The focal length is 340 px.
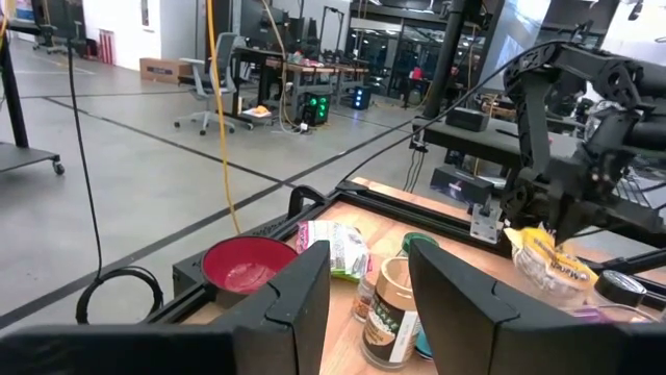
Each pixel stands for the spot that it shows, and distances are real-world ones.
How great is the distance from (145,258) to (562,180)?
1.84 m

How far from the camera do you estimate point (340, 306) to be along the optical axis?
0.44 meters

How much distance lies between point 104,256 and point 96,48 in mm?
5656

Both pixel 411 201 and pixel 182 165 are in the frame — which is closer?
pixel 411 201

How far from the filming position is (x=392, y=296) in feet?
1.06

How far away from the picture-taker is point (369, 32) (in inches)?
217.01

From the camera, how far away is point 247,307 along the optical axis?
0.06 meters

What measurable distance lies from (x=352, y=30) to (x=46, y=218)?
16.304ft

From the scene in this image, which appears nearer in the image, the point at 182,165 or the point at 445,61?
the point at 445,61

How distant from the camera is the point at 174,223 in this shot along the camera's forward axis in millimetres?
2069

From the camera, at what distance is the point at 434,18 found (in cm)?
523.1

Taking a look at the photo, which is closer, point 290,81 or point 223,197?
point 223,197

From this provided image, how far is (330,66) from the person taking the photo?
504.3cm

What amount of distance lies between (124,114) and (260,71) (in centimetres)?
166.7

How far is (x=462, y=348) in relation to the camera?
0.229 ft

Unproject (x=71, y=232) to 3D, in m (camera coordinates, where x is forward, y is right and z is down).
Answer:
(1.820, -1.444, 0.228)

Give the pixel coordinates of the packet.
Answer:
(552,265)

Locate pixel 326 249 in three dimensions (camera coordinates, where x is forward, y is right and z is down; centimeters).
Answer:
(9.7, -0.3, 1.7)
